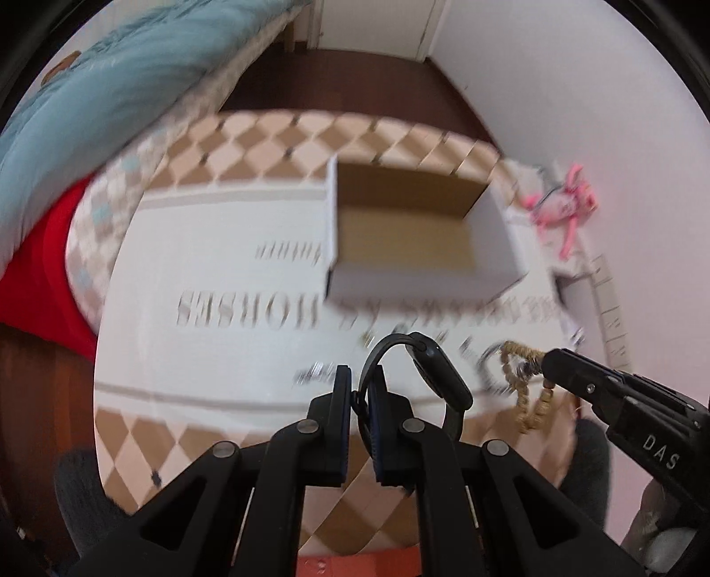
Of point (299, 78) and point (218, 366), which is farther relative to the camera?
point (299, 78)

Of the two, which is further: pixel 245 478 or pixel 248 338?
pixel 248 338

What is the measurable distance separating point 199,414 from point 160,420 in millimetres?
46

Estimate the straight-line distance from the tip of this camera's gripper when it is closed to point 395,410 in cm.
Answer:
4.6

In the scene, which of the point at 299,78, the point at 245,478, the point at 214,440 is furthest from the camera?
the point at 299,78

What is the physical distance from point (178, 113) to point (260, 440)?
52.6 centimetres

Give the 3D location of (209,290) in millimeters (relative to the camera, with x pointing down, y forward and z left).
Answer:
(-11, 237, 143)

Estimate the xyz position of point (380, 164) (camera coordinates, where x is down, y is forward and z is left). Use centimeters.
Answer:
(-13.2, 23.9, -2.3)

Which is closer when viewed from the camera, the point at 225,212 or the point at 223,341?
the point at 223,341

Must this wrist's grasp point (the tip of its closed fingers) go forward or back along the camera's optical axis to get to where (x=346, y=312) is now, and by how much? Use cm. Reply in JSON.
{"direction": "forward", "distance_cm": 12.2}

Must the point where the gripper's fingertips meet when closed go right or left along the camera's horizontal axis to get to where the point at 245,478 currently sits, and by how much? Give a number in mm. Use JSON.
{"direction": "left", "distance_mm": 29}

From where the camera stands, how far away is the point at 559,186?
642 mm

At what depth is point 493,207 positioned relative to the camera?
0.26m

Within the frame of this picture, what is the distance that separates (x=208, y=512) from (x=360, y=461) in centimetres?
19.5

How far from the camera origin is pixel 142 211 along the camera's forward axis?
0.25m

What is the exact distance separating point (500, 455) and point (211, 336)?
23.9 cm

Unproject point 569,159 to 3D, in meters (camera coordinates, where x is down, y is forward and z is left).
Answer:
(-0.497, 0.636, -0.743)

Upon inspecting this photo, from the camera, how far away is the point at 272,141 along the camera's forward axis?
1.044ft

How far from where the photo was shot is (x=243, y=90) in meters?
1.04

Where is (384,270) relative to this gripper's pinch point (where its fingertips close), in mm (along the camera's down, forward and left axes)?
(-58, 72, -21)

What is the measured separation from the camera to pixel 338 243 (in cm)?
27.3

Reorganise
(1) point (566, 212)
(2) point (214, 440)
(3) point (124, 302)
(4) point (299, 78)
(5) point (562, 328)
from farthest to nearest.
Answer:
1. (4) point (299, 78)
2. (1) point (566, 212)
3. (5) point (562, 328)
4. (3) point (124, 302)
5. (2) point (214, 440)

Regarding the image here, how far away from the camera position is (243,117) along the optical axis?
0.33 meters

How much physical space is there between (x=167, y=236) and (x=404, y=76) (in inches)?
73.64

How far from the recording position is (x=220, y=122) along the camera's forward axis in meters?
0.32

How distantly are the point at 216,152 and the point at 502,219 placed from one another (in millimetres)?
369

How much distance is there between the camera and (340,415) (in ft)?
0.26
